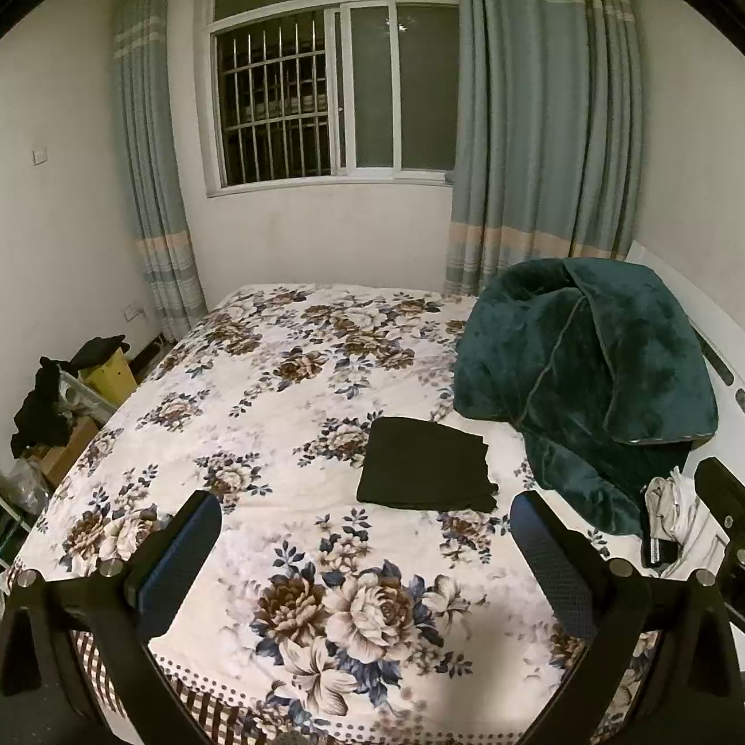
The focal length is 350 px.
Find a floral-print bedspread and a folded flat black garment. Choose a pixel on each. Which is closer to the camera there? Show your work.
Floral-print bedspread: at (259, 402), depth ~ 104.1 cm
Folded flat black garment: at (426, 473), depth ~ 83.9 cm
Compare the depths: 83.9 < 104.1
Answer: folded flat black garment
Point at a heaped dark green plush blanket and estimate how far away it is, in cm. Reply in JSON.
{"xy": [591, 373], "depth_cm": 82.7}
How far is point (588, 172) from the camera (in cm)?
111.0
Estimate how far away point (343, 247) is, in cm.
168.3
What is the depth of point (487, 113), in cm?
111.6
